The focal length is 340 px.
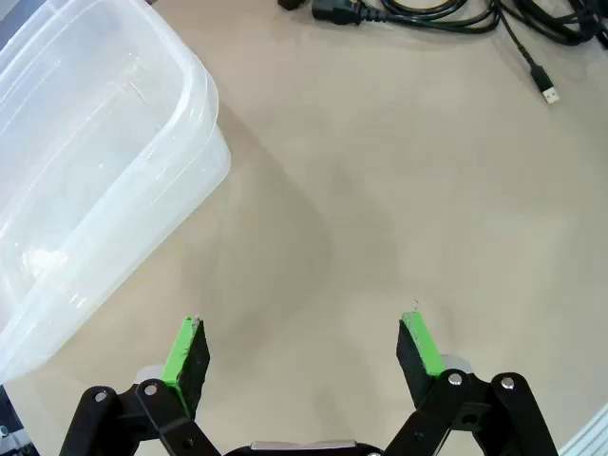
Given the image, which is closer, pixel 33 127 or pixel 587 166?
pixel 587 166

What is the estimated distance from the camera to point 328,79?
0.259 metres

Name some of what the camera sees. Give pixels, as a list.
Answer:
- clear plastic container (204, 105)

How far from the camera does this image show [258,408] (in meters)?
0.238

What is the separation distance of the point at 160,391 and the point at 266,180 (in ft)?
0.614

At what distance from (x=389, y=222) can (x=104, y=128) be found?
260 mm

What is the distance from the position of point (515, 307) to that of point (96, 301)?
323 millimetres

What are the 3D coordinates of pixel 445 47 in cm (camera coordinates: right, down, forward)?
(12.4, -16.3, 25.2)

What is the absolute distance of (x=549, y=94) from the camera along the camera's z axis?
232 mm

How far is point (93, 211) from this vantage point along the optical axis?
0.139 meters

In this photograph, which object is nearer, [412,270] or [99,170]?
[412,270]

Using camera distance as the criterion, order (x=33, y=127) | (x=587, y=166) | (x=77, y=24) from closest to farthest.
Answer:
1. (x=77, y=24)
2. (x=587, y=166)
3. (x=33, y=127)

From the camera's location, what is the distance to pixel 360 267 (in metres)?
0.241

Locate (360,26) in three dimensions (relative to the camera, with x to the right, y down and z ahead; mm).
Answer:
(51, -183, 262)

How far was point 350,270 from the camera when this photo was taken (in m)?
0.242

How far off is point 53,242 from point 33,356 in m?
0.111

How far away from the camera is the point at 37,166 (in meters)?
0.270

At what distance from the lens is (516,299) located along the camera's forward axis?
0.736ft
